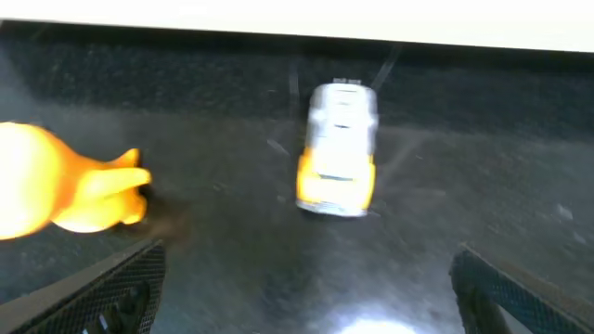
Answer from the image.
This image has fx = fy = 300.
- quick one: gripper goes right, does it move away from the truck? Write 1 for yes and 0 for no.
- 0
- Is the gripper located right or left of the orange duck in the camera view?
- Right
